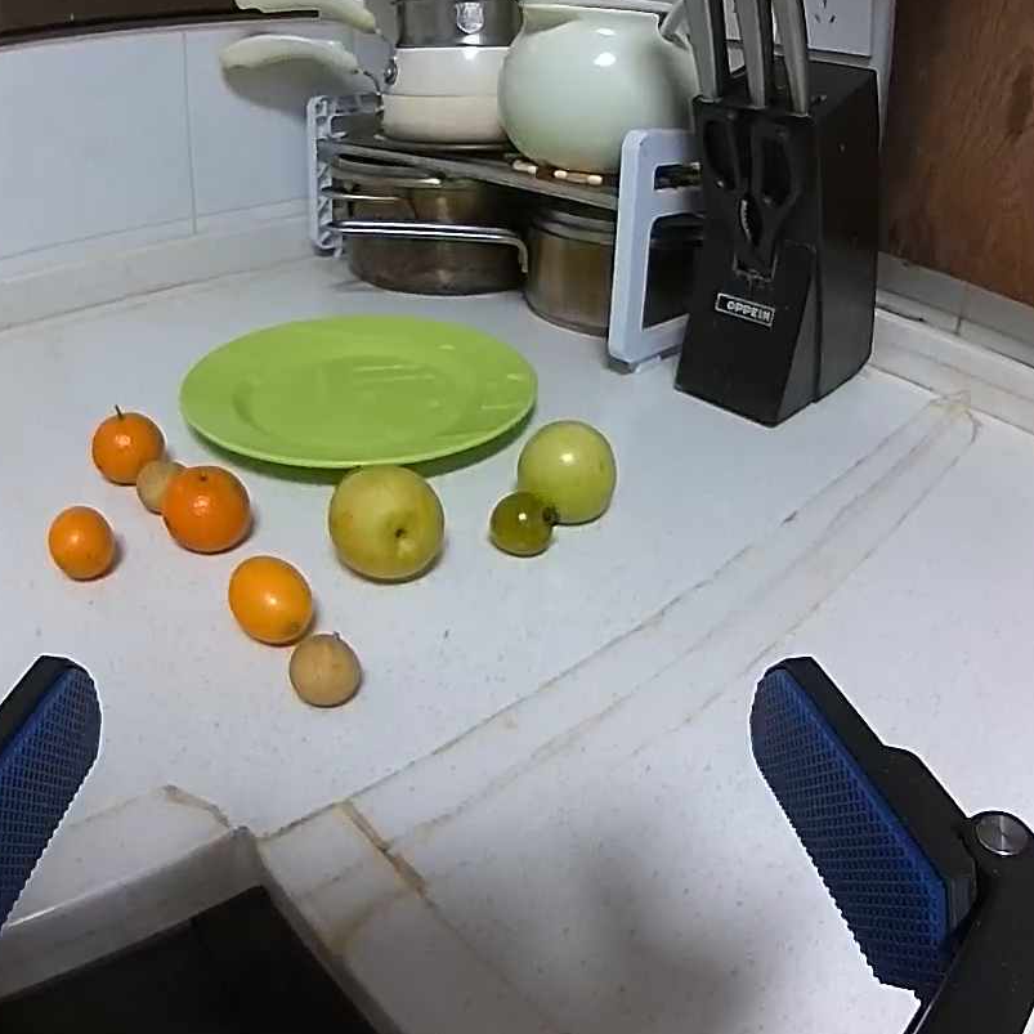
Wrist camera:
With x set to the pale green apple's center column, would img[:, x:] contain the dull tan little fruit at 159,484's center? Return JSON.
=> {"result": "no"}
To hold on to the dull tan little fruit at 159,484 for as long as possible while panning, which way should the camera go, left or right? Return JSON.
=> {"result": "left"}
Which direction, left or right in the image, do you nudge the pale green apple to move it farther from the yellow-green pear-like fruit at 385,524? Return JSON.
=> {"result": "right"}
